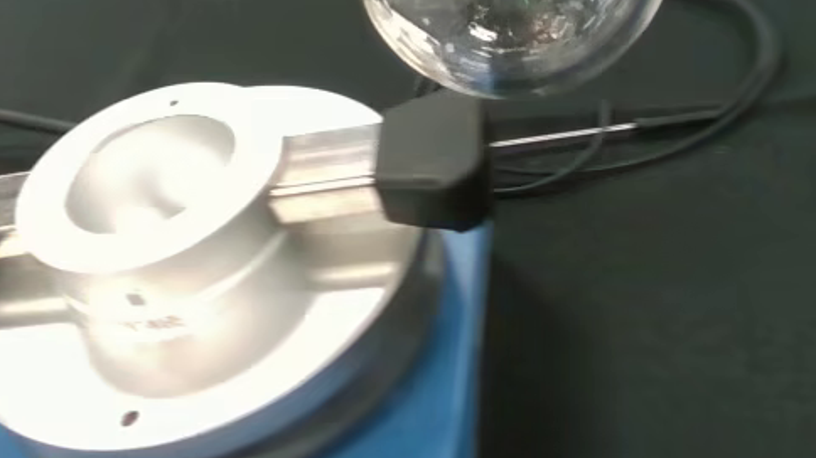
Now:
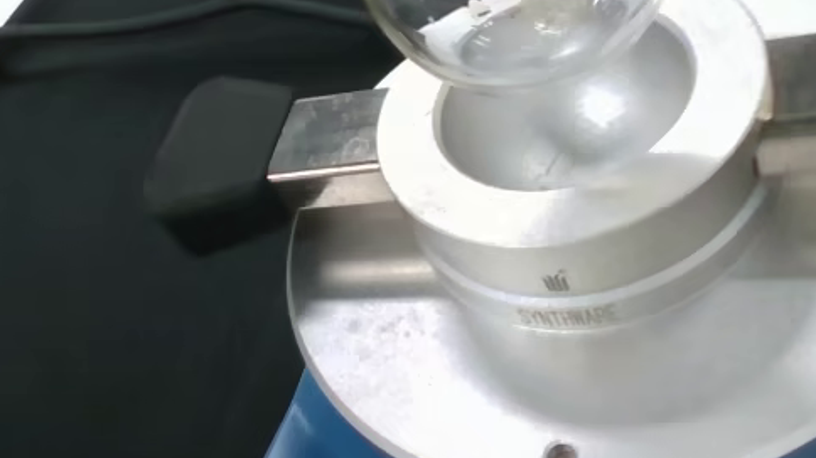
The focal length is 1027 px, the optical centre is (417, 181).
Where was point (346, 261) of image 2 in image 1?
[2, 301]
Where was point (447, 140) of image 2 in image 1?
[72, 204]
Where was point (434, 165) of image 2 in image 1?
[58, 221]
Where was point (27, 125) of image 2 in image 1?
out of view
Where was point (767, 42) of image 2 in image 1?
[286, 138]
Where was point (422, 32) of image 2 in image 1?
moved
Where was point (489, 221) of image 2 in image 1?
[88, 256]
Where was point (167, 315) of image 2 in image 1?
out of view
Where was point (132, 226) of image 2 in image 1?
out of view
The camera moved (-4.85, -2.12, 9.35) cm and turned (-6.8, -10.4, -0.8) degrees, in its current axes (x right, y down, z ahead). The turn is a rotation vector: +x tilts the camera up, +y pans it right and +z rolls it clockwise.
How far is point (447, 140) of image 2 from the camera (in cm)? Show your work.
In image 1: (72, 204)
Lens distortion: small
Without the rotation = (72, 204) rotated by (6.8, 10.4, 0.8) degrees = (269, 80)
Shift in x = 269 - 447 = -178 px
Pixels from centre = 269 - 417 = -148 px
Depth = (focal length * move right - pixels from centre * move ahead) / shift = (1027 * (-4.85) - (-148) * 9.35) / (-178) = (-4980.95 - (-1383.8)) / (-178) = -3597.15 / (-178) = 20.2 cm
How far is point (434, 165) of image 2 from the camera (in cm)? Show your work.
In image 1: (58, 221)
Lens distortion: small
Without the rotation = (58, 221) rotated by (6.8, 10.4, 0.8) degrees = (257, 96)
Shift in x = 257 - 434 = -177 px
Pixels from centre = 257 - 417 = -160 px
Depth = (focal length * move right - pixels from centre * move ahead) / shift = (1027 * (-4.85) - (-160) * 9.35) / (-177) = (-4980.95 - (-1496)) / (-177) = -3484.95 / (-177) = 19.7 cm
